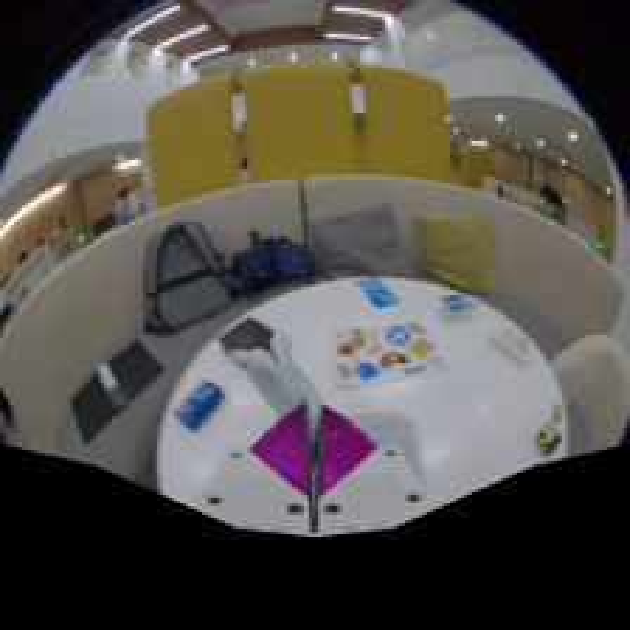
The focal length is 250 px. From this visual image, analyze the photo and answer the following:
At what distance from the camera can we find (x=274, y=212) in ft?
3.787

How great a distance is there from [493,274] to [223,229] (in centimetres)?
138.5

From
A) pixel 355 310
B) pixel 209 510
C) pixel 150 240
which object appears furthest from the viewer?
pixel 150 240

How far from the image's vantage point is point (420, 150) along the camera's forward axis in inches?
42.89

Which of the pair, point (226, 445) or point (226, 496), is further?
point (226, 445)

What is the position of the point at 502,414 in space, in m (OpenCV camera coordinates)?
(0.332, 0.179, 0.311)

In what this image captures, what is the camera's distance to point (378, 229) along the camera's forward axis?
109.8cm

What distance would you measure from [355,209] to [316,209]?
20.2 centimetres

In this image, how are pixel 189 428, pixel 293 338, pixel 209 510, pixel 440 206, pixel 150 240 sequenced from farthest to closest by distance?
1. pixel 440 206
2. pixel 150 240
3. pixel 293 338
4. pixel 189 428
5. pixel 209 510

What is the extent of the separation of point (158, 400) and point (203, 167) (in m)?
1.155

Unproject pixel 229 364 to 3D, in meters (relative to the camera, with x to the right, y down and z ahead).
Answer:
(-0.176, 0.102, 0.476)

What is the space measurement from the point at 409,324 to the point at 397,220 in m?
0.831

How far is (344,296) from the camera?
631 mm

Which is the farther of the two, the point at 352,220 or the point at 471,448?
the point at 352,220

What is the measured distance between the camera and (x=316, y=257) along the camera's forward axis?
1206mm

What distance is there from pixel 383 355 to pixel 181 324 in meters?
0.854

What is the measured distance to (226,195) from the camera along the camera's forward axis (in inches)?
40.67

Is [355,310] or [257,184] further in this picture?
[257,184]

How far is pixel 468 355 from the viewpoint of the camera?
1.424 feet

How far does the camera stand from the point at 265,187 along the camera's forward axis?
1.079 m

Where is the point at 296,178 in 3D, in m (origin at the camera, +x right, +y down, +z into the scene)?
(-0.098, -0.710, 1.150)

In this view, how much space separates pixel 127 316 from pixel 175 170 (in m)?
0.826

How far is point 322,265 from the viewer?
119.1 cm
